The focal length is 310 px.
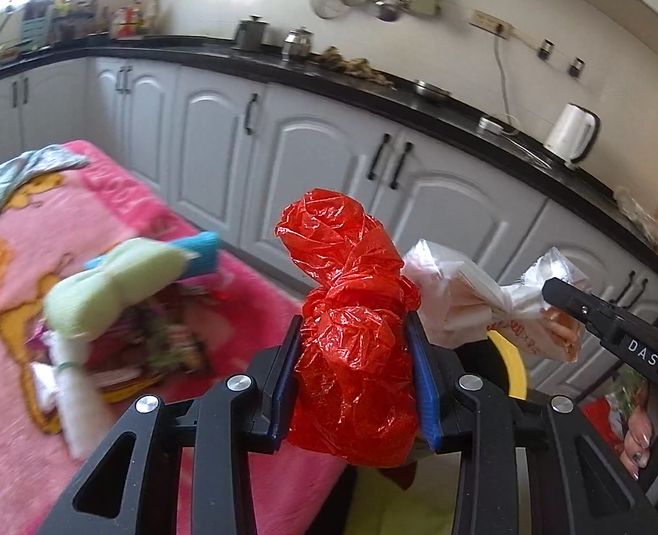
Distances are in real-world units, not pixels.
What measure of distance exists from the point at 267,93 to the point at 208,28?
107.9 centimetres

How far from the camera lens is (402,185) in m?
0.747

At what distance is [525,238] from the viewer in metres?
0.670

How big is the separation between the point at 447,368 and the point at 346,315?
3.8 cm

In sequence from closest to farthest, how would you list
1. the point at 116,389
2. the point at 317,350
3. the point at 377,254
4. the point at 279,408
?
1. the point at 279,408
2. the point at 317,350
3. the point at 377,254
4. the point at 116,389

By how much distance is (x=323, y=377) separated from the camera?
95mm

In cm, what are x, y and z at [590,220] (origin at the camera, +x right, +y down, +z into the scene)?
(62.6, -10.5, 54.8)

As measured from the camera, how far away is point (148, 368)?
211 millimetres

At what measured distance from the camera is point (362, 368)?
0.290ft

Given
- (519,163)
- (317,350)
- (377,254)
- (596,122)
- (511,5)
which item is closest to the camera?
(317,350)

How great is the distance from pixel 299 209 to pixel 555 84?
1.282 metres

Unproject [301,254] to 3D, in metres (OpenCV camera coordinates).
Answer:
(-0.013, -0.006, 0.140)

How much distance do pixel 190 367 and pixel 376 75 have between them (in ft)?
3.725

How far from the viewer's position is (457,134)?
0.606 meters

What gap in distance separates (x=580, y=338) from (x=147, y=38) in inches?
62.07

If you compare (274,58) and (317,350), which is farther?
(274,58)

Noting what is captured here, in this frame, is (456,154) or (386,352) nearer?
(386,352)

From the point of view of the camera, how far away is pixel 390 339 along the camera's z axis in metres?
0.096

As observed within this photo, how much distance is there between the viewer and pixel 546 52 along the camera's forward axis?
29.08 inches

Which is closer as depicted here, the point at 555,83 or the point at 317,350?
the point at 317,350

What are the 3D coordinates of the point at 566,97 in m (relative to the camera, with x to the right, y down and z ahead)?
(0.910, -0.651, 0.806)

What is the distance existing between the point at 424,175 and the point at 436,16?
78.8cm

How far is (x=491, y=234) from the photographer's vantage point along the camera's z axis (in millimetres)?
707
